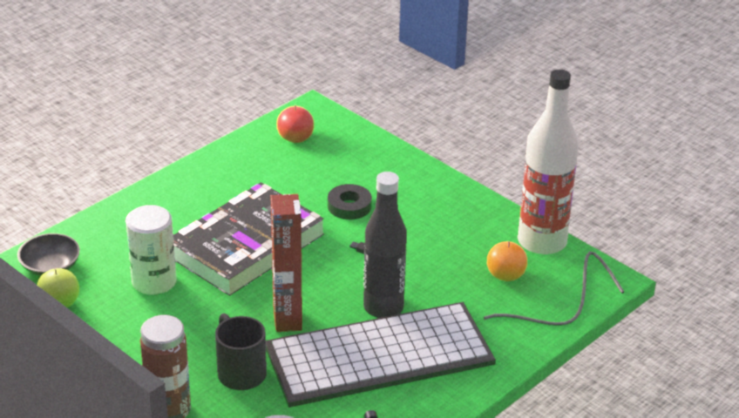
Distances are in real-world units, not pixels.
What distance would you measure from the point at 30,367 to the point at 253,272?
2.091ft

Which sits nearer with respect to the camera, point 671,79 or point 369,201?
point 369,201

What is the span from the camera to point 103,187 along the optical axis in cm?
360.3

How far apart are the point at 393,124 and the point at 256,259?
5.106 feet

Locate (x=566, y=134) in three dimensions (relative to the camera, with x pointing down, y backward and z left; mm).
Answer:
(-109, -2274, -287)

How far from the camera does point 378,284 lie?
7.303ft

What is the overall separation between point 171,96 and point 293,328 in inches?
70.28

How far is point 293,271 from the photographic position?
2170mm

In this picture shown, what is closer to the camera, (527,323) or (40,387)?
(40,387)

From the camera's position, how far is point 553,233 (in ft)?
7.769

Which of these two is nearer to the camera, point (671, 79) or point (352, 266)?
point (352, 266)

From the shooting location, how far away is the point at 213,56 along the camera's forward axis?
4072 millimetres

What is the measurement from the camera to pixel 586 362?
3.159 metres

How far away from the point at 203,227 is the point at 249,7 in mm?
1990

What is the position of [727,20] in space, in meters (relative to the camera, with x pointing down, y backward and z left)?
(-0.517, -4.269, -0.981)

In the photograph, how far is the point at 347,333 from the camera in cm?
221.0

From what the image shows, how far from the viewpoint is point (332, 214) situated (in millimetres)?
2459

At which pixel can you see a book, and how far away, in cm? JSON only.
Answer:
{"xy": [237, 239], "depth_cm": 235.4}
